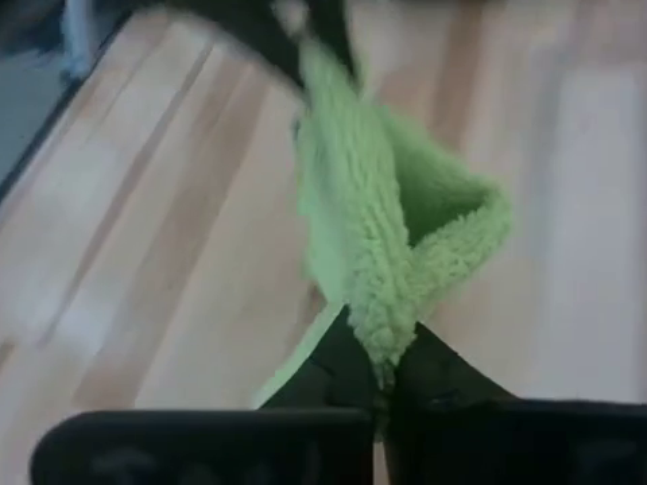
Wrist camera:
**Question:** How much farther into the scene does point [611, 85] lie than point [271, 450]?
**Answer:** about 22.7 cm

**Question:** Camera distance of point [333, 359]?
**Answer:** about 7.4 cm

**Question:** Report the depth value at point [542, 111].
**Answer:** about 27.0 cm

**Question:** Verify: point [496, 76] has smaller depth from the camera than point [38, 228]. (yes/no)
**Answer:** yes

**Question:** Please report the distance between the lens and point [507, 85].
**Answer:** about 28.7 cm

